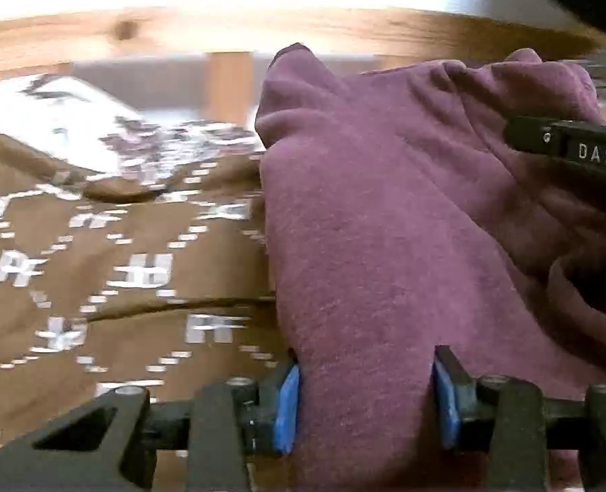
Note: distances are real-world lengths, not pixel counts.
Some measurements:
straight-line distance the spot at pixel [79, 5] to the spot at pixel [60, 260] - 27.9 cm.
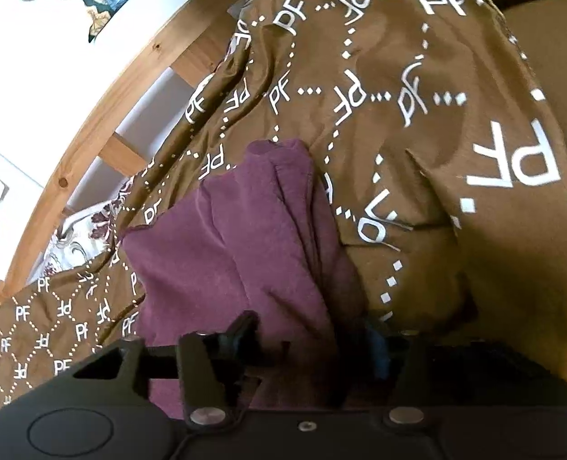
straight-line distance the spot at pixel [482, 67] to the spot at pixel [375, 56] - 8.4 cm.
